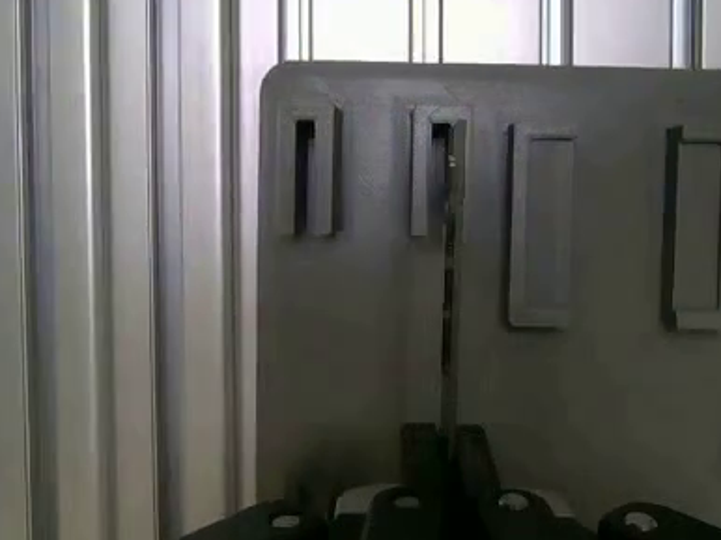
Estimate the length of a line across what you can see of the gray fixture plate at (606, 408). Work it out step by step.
Actual size ≈ 13.3 cm
Edges: (597, 516), (610, 68)
Size in pixels = √((610 − 597)² + (516 − 68)²) = 448 px
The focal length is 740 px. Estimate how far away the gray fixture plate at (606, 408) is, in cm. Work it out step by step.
Distance from the camera = focal length × actual size / size in pixels = 740 × 13.3 / 448 = 22.0 cm
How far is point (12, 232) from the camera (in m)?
0.225
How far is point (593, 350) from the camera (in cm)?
21.7
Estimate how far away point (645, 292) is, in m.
0.216
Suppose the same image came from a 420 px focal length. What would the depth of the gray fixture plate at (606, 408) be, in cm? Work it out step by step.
Distance from the camera = focal length × actual size / size in pixels = 420 × 13.3 / 448 = 12.5 cm
